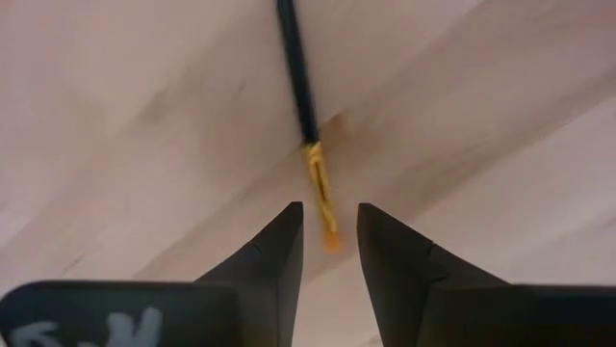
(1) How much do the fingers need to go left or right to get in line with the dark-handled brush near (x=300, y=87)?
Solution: Approximately 12 mm left.
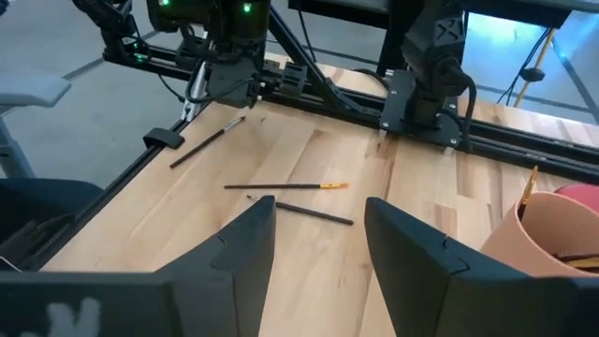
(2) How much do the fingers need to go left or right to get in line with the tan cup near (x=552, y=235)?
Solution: Approximately 217 mm right.
